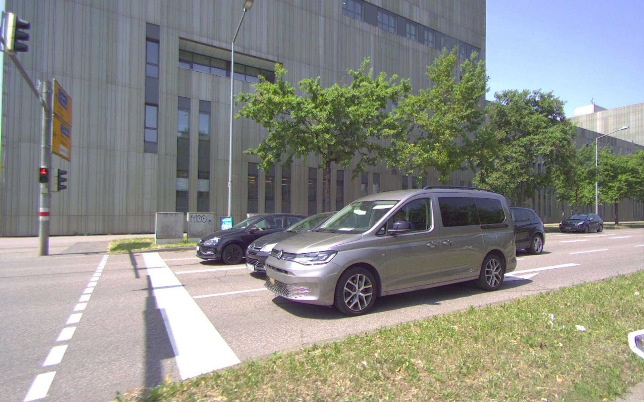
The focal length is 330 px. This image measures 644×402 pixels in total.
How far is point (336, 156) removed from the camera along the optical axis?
19.4m

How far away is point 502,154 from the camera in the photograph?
2761cm

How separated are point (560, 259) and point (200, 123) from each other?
22590 mm

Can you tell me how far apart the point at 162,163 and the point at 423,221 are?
19.7 meters

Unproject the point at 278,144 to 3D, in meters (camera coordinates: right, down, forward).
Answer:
(-2.51, -3.07, 18.01)

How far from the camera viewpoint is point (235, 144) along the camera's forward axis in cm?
2319

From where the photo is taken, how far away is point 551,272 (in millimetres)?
7396

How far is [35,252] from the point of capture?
12.2 m

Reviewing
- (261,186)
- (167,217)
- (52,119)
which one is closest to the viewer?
(52,119)

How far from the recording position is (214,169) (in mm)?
22415

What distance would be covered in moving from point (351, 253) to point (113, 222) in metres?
19.7

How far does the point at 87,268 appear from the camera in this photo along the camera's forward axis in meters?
8.75

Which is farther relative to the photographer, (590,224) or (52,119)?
(590,224)

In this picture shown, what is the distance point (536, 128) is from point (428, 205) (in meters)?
26.6

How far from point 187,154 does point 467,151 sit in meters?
19.5

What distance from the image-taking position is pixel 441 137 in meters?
21.7

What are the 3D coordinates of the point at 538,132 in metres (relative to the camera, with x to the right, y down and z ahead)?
(16.91, -5.35, 26.04)

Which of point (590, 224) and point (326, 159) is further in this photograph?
point (590, 224)

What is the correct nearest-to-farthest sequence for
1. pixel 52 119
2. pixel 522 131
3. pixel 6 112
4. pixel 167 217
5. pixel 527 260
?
pixel 527 260, pixel 52 119, pixel 167 217, pixel 6 112, pixel 522 131

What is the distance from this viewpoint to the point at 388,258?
4.62 metres

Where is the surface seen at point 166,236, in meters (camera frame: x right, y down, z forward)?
(-7.01, 1.40, 14.70)

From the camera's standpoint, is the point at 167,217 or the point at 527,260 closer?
the point at 527,260

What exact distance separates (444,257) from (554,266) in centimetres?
494
